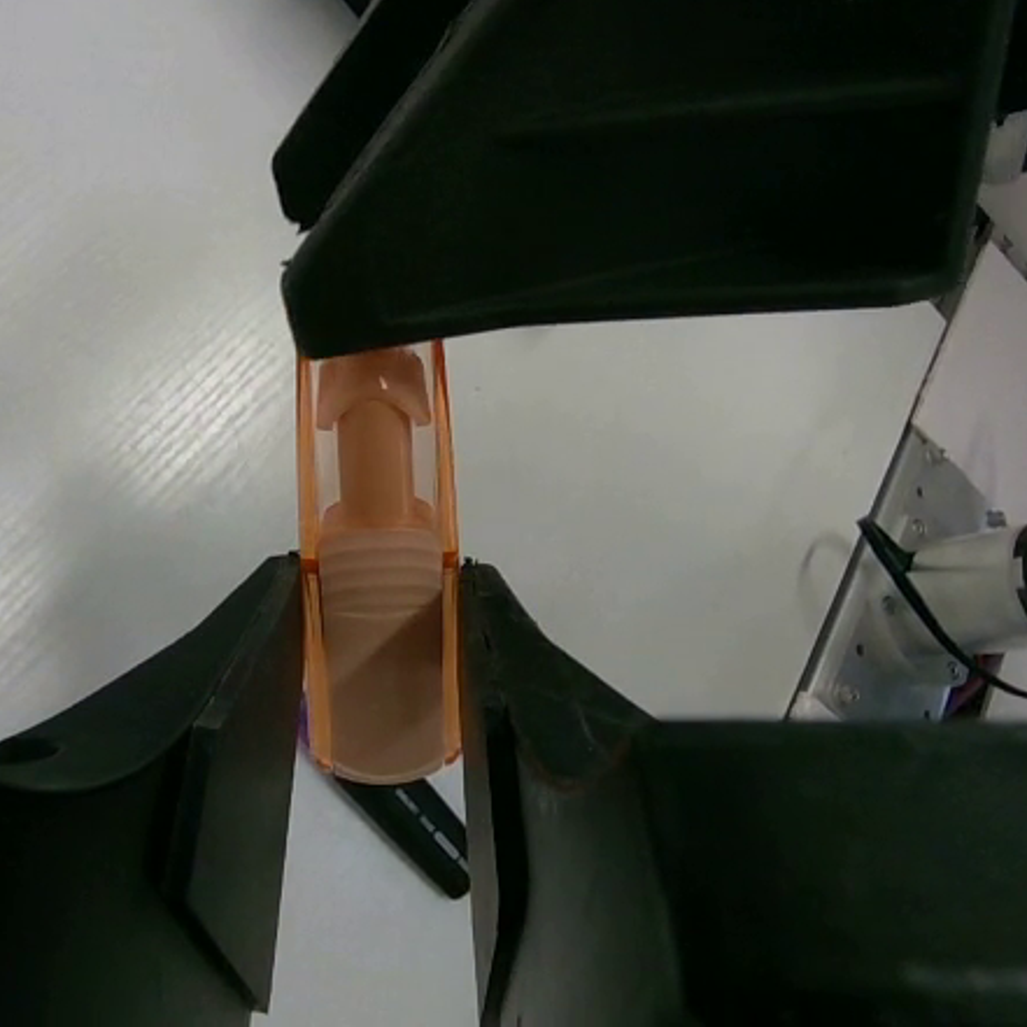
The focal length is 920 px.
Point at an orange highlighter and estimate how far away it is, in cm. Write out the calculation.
Position in the image: (378, 525)
Endpoints: (304, 567), (457, 562)
Span in pixels = sqrt((457 - 304)^2 + (567 - 562)^2) = 153 px
Real span: about 2.3 cm
Distance = focal length * real span / span in pixels = 920 * 2.3 / 153 = 13.8 cm
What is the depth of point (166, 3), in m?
0.41
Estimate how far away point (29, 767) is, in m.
0.07
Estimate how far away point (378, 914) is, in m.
0.36
